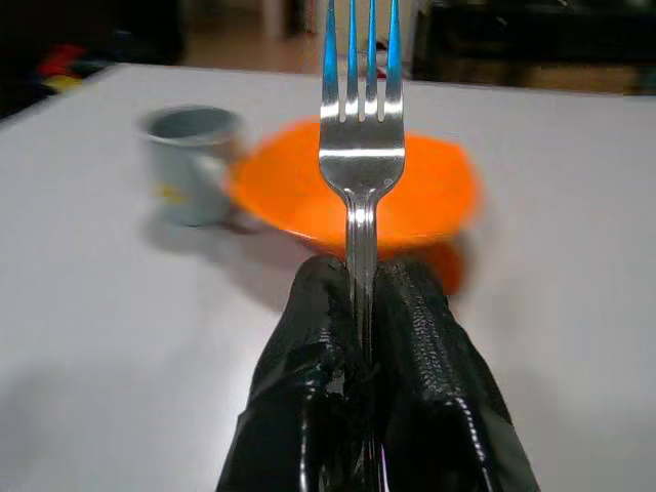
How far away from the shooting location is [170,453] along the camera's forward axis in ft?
0.660

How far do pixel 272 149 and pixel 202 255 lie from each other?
0.102 meters

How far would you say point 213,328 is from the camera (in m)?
0.263

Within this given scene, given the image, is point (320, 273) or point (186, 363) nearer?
point (320, 273)

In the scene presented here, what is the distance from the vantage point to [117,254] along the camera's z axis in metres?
0.310

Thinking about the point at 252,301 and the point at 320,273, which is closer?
the point at 320,273

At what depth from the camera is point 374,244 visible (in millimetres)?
104

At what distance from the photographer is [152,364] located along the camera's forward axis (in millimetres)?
240

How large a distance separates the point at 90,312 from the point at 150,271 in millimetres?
47

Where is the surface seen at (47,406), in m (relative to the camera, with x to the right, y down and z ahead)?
(-0.147, 0.084, 0.218)

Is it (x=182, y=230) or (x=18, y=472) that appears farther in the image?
(x=182, y=230)

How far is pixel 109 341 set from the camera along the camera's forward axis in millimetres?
250

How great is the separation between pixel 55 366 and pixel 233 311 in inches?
4.05

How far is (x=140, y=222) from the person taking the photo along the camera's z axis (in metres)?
0.340

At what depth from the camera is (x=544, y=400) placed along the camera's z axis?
8.89 inches

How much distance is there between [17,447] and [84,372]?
4.3 cm

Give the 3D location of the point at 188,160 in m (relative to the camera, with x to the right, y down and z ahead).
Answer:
(-0.095, -0.057, 0.281)

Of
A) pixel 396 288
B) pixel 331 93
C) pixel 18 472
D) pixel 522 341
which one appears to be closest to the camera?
pixel 396 288

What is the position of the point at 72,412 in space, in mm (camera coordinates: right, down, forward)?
(-133, 87, 216)

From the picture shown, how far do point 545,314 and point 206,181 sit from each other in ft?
0.815

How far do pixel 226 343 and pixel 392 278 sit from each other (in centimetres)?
19.4

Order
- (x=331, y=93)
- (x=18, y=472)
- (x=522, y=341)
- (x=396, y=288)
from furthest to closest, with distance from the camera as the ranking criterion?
(x=522, y=341) → (x=18, y=472) → (x=331, y=93) → (x=396, y=288)

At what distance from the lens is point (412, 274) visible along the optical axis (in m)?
0.083
